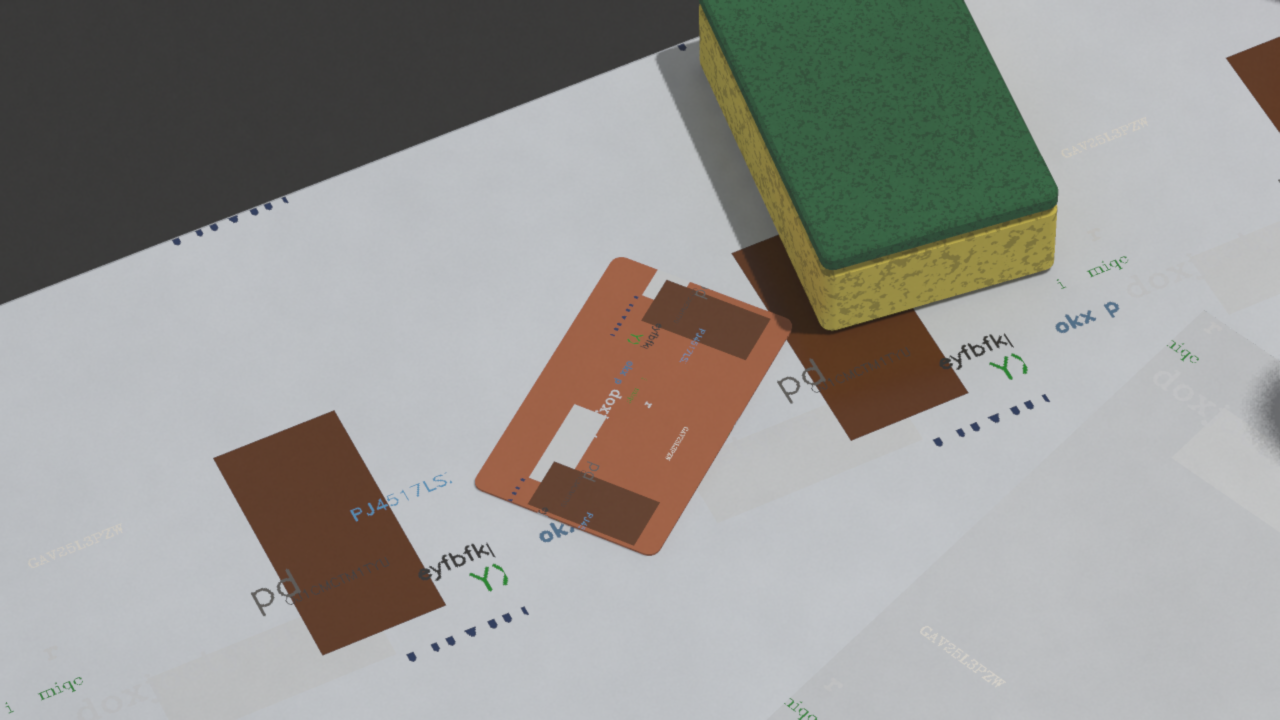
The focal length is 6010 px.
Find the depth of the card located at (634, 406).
Approx. 1.60m
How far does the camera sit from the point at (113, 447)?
Approx. 1.59m
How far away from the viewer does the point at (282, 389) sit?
Approx. 1.60m
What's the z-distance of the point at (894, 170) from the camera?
Approx. 1.60m
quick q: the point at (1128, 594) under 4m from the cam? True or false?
True
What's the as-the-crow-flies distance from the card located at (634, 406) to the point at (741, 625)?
Approx. 0.08m
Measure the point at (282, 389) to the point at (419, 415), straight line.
Approx. 0.04m
